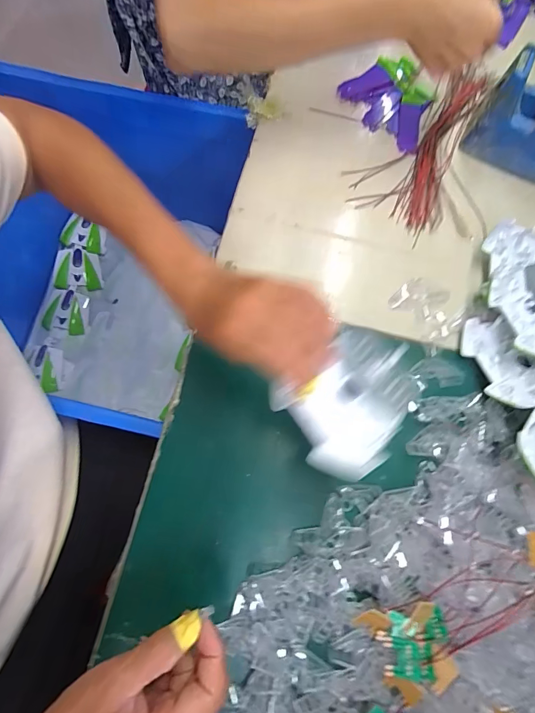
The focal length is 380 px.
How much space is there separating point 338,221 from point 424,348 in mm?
178

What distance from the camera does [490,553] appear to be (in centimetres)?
31.2

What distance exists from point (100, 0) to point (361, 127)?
1724mm

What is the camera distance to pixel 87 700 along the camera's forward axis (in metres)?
0.218

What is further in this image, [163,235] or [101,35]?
[101,35]

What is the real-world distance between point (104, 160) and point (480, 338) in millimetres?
404

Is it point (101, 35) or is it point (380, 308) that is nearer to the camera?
point (380, 308)

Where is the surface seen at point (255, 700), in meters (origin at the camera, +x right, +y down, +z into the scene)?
(-0.009, 0.278, 0.306)

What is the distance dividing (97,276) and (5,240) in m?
0.186

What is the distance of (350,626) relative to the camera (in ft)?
1.048

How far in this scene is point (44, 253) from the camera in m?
0.800

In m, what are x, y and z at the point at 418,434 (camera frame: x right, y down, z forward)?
(0.149, 0.076, 0.371)

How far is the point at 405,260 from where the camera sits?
428 millimetres

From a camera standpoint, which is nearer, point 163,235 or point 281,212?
point 163,235

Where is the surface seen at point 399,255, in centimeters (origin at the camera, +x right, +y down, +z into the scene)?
(15.2, -11.6, 43.2)

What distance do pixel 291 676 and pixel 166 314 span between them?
651 mm

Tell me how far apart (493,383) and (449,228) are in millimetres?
190

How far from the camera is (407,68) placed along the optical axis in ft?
1.611

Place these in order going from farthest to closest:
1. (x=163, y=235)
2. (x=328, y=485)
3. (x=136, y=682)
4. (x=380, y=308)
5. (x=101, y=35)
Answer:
(x=101, y=35) → (x=380, y=308) → (x=328, y=485) → (x=163, y=235) → (x=136, y=682)

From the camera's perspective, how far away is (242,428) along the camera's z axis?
0.398 meters

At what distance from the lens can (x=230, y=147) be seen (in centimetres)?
58.1

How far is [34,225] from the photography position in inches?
30.95

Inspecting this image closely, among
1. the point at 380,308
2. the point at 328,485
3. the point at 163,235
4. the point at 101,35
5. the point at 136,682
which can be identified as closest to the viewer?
the point at 136,682
